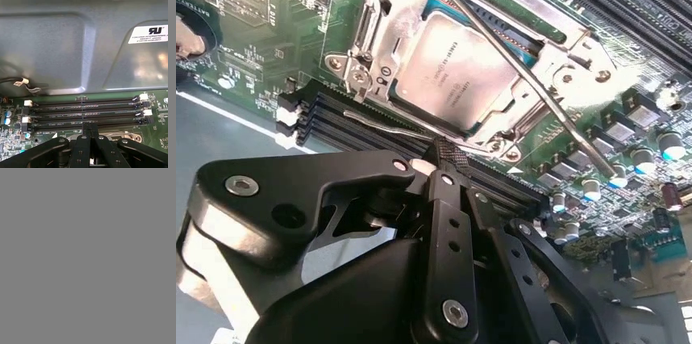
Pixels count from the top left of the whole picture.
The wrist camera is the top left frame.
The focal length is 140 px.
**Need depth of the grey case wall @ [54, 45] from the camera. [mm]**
103

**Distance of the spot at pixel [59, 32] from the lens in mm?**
91

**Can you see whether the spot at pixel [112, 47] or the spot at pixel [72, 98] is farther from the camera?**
spot at pixel [72, 98]

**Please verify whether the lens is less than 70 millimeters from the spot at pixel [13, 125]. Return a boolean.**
False

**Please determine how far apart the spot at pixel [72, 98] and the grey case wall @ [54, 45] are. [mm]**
98

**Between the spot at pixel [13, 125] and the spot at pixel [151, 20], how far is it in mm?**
182

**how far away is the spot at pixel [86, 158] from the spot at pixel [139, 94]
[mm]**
137

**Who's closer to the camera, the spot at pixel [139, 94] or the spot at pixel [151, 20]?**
spot at pixel [151, 20]

